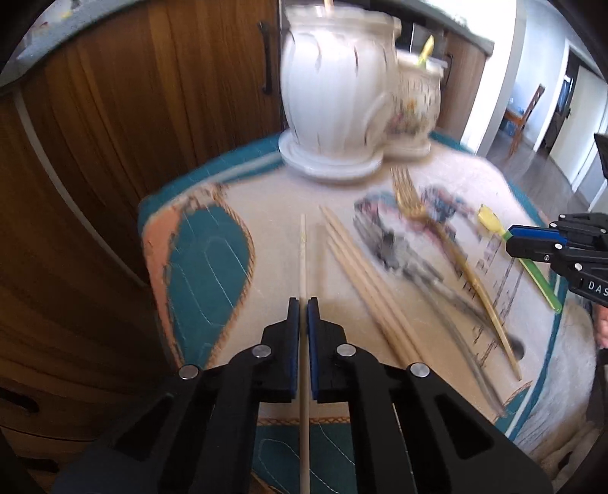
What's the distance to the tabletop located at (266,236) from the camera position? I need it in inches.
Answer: About 6.7 inches.
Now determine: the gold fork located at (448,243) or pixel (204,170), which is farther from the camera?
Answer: Pixel (204,170) lies farther out.
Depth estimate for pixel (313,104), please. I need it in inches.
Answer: Maybe 5.5 inches.
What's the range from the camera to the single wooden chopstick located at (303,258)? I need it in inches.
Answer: That's 6.1 inches.
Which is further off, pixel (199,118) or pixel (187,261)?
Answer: Pixel (199,118) lies farther out.
